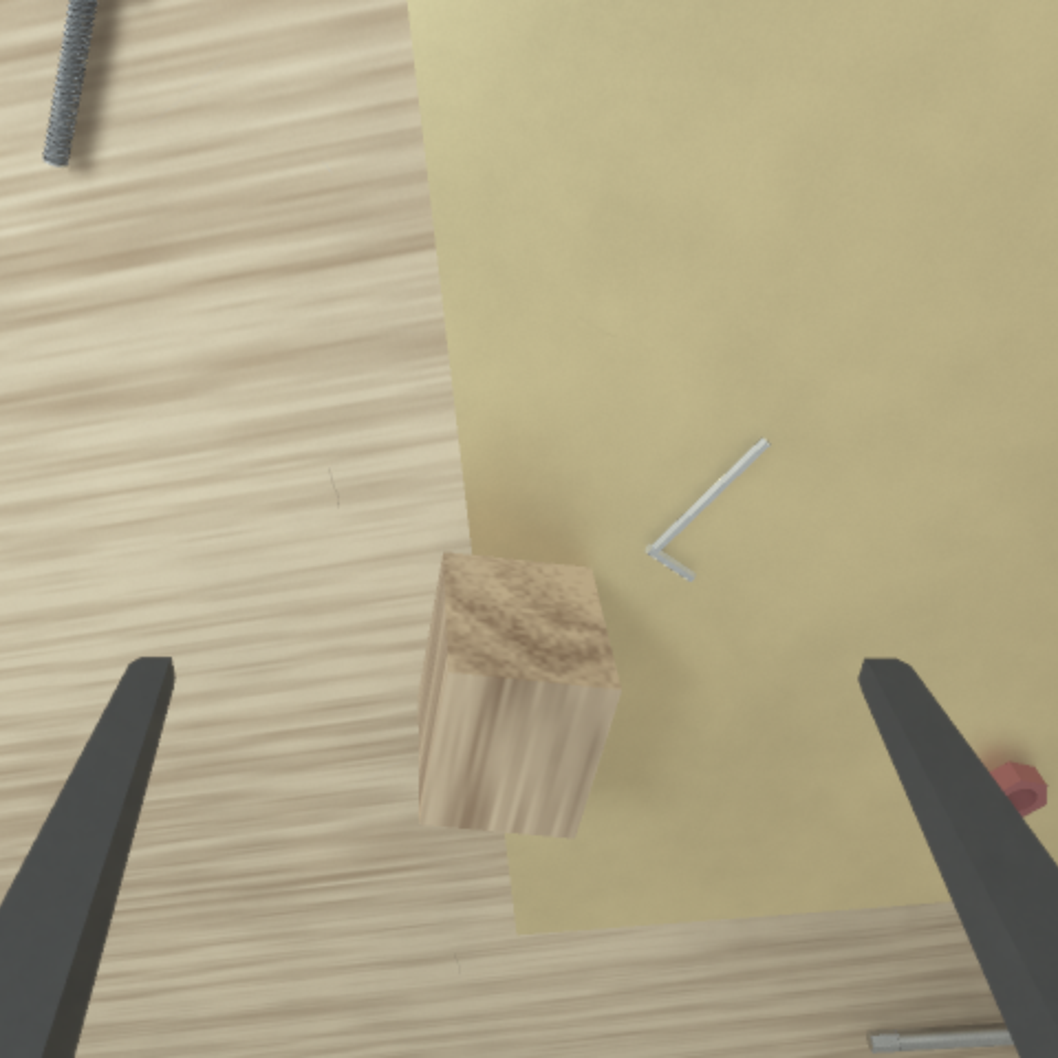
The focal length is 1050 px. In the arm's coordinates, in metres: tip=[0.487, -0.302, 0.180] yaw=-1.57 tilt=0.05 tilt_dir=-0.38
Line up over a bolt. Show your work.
Bolt: pixel (69, 82)
Going straight down, the gripper lands at: (468, 297)
Error right in the picture: about -0.086 m
Error up in the picture: about 0.052 m
Picture right, in the arm's axes = (cos(yaw), sin(yaw)) = (cos(-1.57), sin(-1.57)) = (0.001, -1.000)
Picture up, in the arm's axes = (-sin(yaw), cos(yaw)) = (1.000, 0.001)
Move = error right * picture right + error up * picture up = -0.086 * (0.001, -1.000) + 0.052 * (1.000, 0.001) = (0.052, 0.086) m
Target = tip + move = (0.487, -0.302) + (0.052, 0.086) = (0.539, -0.216) m
Distance to move = sqrt(0.052^2 + 0.086^2) = 0.100 m
Lined up before the move (within 0.02 m)? 0.100 >= 0.02, so no
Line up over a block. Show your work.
Block: pixel (514, 697)
Going straight down, the gripper lands at: (468, 297)
Error right in the picture: about 0.010 m
Error up in the picture: about -0.083 m
Picture right, in the arm's axes = (cos(yaw), sin(yaw)) = (cos(-1.57), sin(-1.57)) = (0.001, -1.000)
Picture up, in the arm's axes = (-sin(yaw), cos(yaw)) = (1.000, 0.001)
Move = error right * picture right + error up * picture up = 0.010 * (0.001, -1.000) + (-0.083) * (1.000, 0.001) = (-0.083, -0.010) m
Target = tip + move = (0.487, -0.302) + (-0.083, -0.010) = (0.404, -0.312) m
Distance to move = sqrt((-0.083)^2 + (-0.010)^2) = 0.084 m
Lined up before the move (within 0.02 m)? 0.084 >= 0.02, so no
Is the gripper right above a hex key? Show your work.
Hex key: pixel (697, 510)
Going straight down, the gripper lands at: (468, 297)
Error right in the picture: about 0.062 m
Error up in the picture: about -0.060 m
Picture right, in the arm's axes = (cos(yaw), sin(yaw)) = (cos(-1.57), sin(-1.57)) = (0.001, -1.000)
Picture up, in the arm's axes = (-sin(yaw), cos(yaw)) = (1.000, 0.001)
Move = error right * picture right + error up * picture up = 0.062 * (0.001, -1.000) + (-0.060) * (1.000, 0.001) = (-0.060, -0.062) m
Target = tip + move = (0.487, -0.302) + (-0.060, -0.062) = (0.427, -0.364) m
Distance to move = sqrt((-0.060)^2 + (-0.062)^2) = 0.086 m
Lined up (within 0.02 m)? 0.086 >= 0.02, so no
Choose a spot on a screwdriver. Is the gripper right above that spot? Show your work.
Screwdriver: pixel (937, 1037)
Going straight down, the gripper lands at: (468, 297)
Error right in the picture: about 0.182 m
Error up in the picture: about -0.293 m
Picture right, in the arm's axes = (cos(yaw), sin(yaw)) = (cos(-1.57), sin(-1.57)) = (0.001, -1.000)
Picture up, in the arm's axes = (-sin(yaw), cos(yaw)) = (1.000, 0.001)
Move = error right * picture right + error up * picture up = 0.182 * (0.001, -1.000) + (-0.293) * (1.000, 0.001) = (-0.293, -0.182) m
Target = tip + move = (0.487, -0.302) + (-0.293, -0.182) = (0.194, -0.484) m
Distance to move = sqrt((-0.293)^2 + (-0.182)^2) = 0.345 m
Lined up (within 0.02 m)? 0.345 >= 0.02, so no
